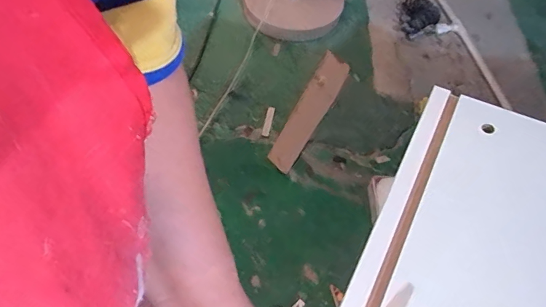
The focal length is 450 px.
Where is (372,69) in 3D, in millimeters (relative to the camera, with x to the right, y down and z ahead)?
(330, -281, 1505)

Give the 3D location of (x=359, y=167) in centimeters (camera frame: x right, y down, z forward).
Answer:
(26.8, 4.5, 140.3)

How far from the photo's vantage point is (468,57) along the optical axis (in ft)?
5.392

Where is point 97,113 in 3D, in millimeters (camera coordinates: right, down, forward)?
(-66, -15, 169)

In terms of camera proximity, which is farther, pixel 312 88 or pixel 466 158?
pixel 312 88

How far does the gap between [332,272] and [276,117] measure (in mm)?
530

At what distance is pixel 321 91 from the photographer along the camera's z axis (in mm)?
1554

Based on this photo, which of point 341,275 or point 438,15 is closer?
point 341,275

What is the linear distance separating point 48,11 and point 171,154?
0.134 m

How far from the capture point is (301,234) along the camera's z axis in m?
1.244

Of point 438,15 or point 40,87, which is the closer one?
point 40,87

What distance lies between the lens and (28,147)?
138 millimetres

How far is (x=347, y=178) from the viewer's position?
1358 mm

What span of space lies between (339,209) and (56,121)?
1.154 m

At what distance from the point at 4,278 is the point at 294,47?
1.558 m

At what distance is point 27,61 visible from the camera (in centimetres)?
14.0

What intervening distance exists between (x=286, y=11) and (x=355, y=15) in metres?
0.262

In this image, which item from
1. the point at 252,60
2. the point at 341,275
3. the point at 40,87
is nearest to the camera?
the point at 40,87

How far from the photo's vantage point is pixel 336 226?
1.240 m

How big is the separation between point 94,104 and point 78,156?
0.067 ft

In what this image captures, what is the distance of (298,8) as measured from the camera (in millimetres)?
1729

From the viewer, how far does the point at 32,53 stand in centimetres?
14.2

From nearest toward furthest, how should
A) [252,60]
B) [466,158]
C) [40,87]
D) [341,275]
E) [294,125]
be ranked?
1. [40,87]
2. [466,158]
3. [341,275]
4. [294,125]
5. [252,60]
